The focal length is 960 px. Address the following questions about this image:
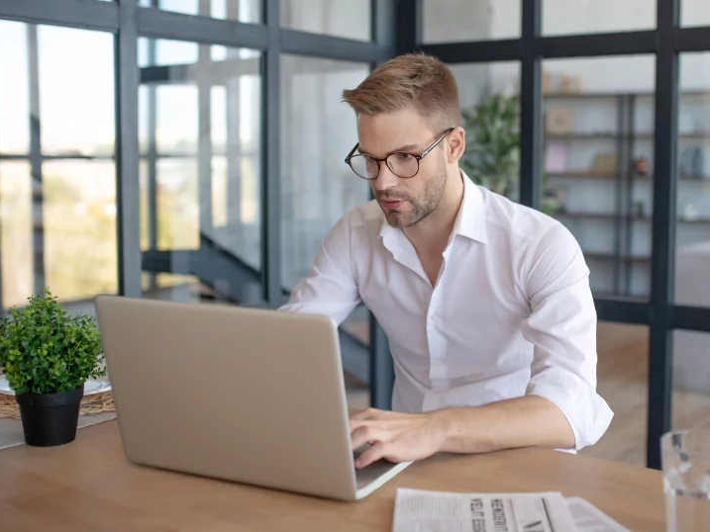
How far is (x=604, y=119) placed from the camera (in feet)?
11.1

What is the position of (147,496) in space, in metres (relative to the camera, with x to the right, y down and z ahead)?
(-0.31, 0.35, 1.43)

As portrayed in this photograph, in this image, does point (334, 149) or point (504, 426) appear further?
point (334, 149)

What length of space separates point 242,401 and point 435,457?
14.7 inches

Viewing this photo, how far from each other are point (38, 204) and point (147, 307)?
1.32 m

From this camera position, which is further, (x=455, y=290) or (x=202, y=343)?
(x=455, y=290)

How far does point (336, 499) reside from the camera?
140 centimetres

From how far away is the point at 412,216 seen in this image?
220 centimetres

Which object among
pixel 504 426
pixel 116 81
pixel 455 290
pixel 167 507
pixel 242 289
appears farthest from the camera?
pixel 242 289

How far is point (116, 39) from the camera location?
2.75m

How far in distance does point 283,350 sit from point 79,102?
1.63m

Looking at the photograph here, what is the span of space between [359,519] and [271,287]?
201 centimetres

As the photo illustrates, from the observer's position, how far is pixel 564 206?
3.51m

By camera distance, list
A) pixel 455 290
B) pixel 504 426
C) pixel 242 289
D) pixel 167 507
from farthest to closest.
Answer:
pixel 242 289 > pixel 455 290 > pixel 504 426 > pixel 167 507

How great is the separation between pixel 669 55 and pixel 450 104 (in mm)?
1259

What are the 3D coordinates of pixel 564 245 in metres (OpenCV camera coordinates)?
(0.47, -0.05, 2.14)

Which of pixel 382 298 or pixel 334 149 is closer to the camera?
pixel 382 298

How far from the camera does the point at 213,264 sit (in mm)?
3156

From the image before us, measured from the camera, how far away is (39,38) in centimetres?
256

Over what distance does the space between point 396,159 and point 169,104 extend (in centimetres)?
110

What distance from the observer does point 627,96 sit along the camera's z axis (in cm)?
329

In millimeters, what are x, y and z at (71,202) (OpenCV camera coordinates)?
(-803, -181, 2708)

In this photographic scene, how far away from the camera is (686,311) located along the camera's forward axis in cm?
319
